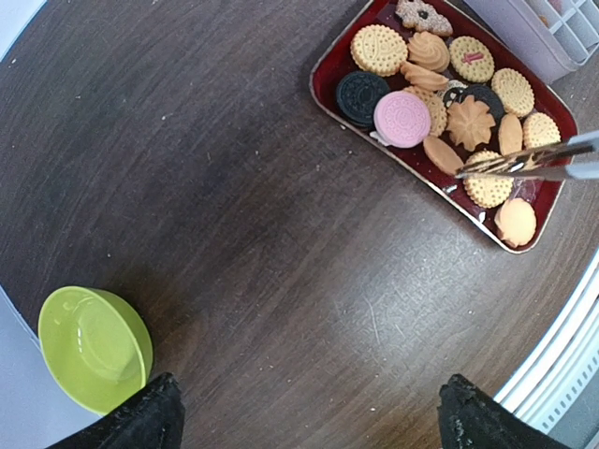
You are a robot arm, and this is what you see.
Checking: how far is the spot at 520,33 from my camera right now? Roughly is fine. Reply in plain English.
The spot at 520,33 has a depth from the camera of 8 in.

what depth is the spot at 488,305 at
Roughly is fine. Reply in plain English.
Seen from the camera, the spot at 488,305 lies at a depth of 10 in.

Estimate the true distance between the spot at 166,157 and the spot at 225,203. Roughly is fine. Reply in plain English.
Measured in 3D, the distance from the spot at 166,157 to the spot at 225,203 is 3 in.

How far apart are the spot at 236,226 and the spot at 357,398 in real space, point to point? Roughly is fine. Reply in plain English.
Going straight from the spot at 236,226 to the spot at 357,398 covers 7 in.

Length of the straight line joining the spot at 520,33 and the spot at 488,305? Roughly is fine. Reply in plain English.
The spot at 488,305 lies at a distance from the spot at 520,33 of about 10 in.

